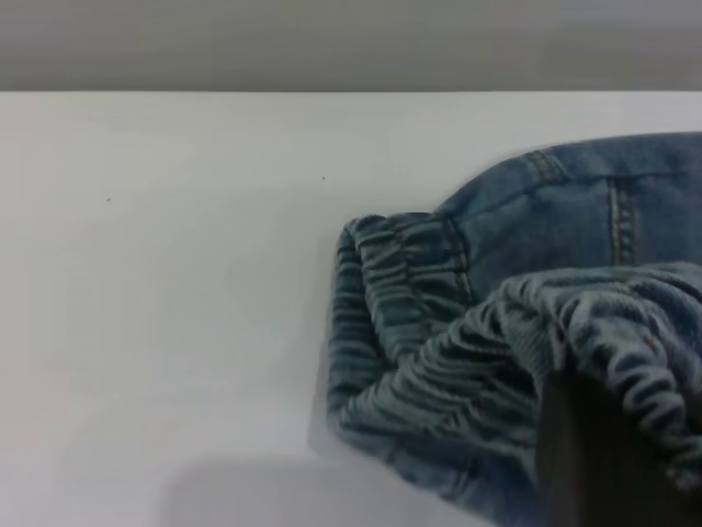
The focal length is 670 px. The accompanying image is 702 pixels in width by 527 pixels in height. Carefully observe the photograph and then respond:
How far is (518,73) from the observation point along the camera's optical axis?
35.5 cm

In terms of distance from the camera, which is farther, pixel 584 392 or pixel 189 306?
pixel 189 306

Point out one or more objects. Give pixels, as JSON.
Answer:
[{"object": "waistband", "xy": [439, 362]}]

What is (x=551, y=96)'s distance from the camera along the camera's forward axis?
0.324 metres

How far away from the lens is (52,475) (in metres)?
0.226

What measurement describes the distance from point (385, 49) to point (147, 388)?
20.2 cm

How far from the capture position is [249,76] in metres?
0.337

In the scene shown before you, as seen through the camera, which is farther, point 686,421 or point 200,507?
point 200,507

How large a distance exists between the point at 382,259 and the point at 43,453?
0.138 meters

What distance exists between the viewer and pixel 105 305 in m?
0.253

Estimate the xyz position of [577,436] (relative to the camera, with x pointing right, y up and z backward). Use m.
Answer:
(0.033, -0.025, -0.102)

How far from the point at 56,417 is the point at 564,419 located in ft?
0.616

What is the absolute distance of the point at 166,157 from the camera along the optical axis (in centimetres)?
28.4

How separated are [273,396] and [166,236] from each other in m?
0.079

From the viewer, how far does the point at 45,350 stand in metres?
0.243

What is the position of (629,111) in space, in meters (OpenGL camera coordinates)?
(0.129, 0.077, -0.324)

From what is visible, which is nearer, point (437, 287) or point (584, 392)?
point (584, 392)

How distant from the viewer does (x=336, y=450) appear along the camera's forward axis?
0.240 meters
